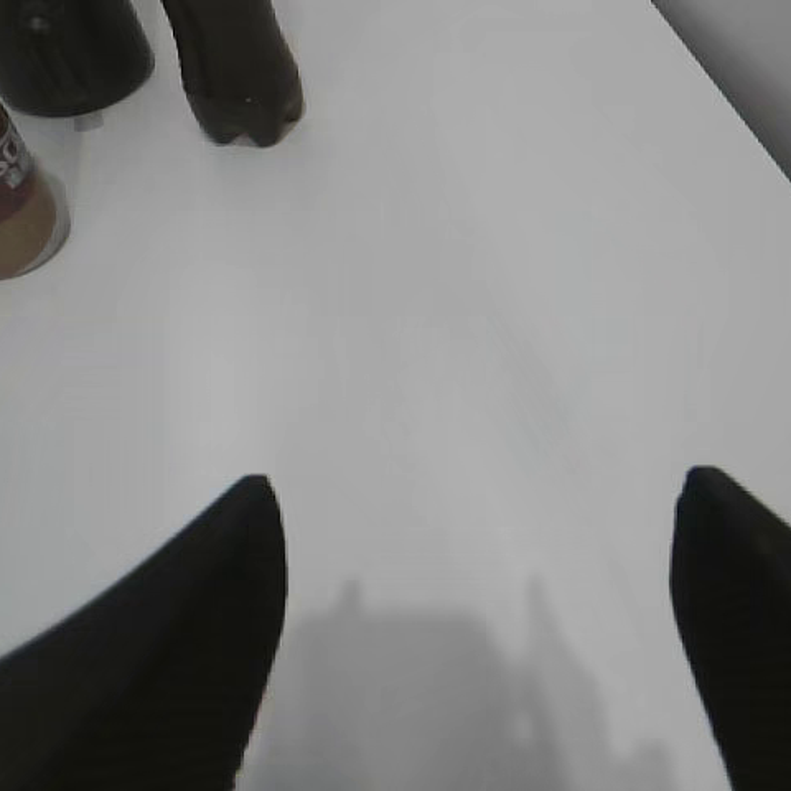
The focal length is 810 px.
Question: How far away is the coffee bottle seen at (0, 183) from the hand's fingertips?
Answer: ~11.8 inches.

